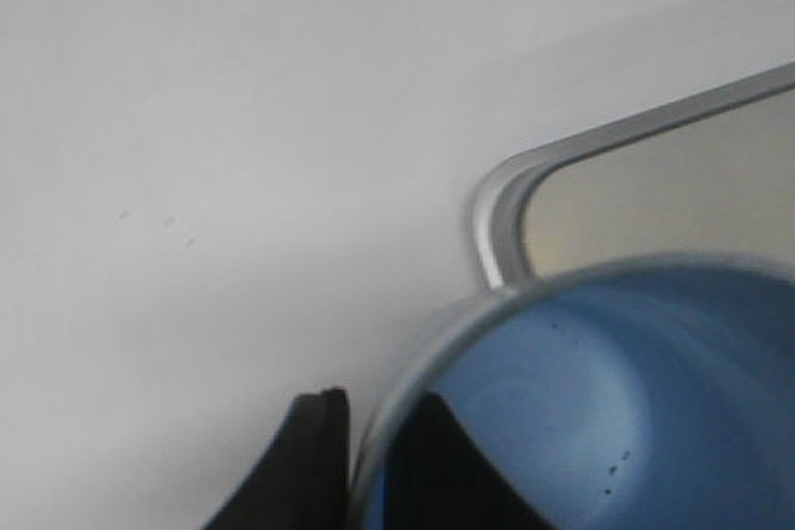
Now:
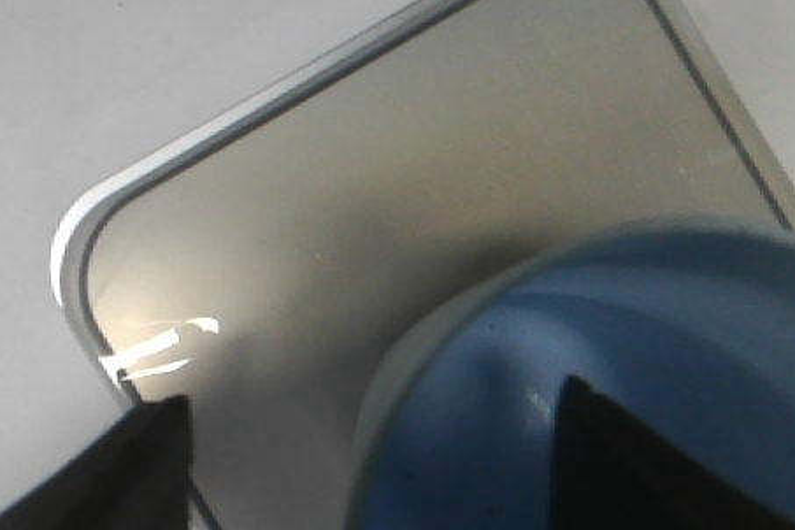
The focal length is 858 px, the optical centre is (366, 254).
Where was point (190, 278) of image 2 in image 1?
[594, 228]
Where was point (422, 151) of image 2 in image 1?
[765, 176]
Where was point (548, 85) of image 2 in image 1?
out of view
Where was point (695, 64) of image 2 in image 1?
out of view
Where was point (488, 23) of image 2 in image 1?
out of view
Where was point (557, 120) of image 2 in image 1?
out of view
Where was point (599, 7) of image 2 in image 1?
out of view
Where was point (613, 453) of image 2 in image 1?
on the gripper
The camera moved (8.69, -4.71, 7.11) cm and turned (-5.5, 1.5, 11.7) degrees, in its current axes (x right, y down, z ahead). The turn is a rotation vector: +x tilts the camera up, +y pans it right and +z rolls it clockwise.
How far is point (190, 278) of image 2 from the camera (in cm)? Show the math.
Match in image 1: (594, 228)
Lens distortion: small
Corrected for the turn = (594, 228) rotated by (5.5, -1.5, -11.7) degrees = (554, 102)
Parallax in x = 554 - 190 = 364 px
Pixels from centre = 554 - 366 = 188 px
Depth = (focal length * move right - pixels from centre * move ahead) / parallax = (858 * 8.69 - 188 * 7.11) / 364 = (7456.02 - 1336.68) / 364 = 6119.34 / 364 = 16.8 cm
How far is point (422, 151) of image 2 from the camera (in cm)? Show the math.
Match in image 1: (765, 176)
Lens distortion: small
Corrected for the turn = (765, 176) rotated by (5.5, -1.5, -11.7) degrees = (712, 16)
Parallax in x = 712 - 422 = 290 px
Pixels from centre = 712 - 366 = 346 px
Depth = (focal length * move right - pixels from centre * move ahead) / parallax = (858 * 8.69 - 346 * 7.11) / 290 = (7456.02 - 2460.06) / 290 = 4995.96 / 290 = 17.2 cm
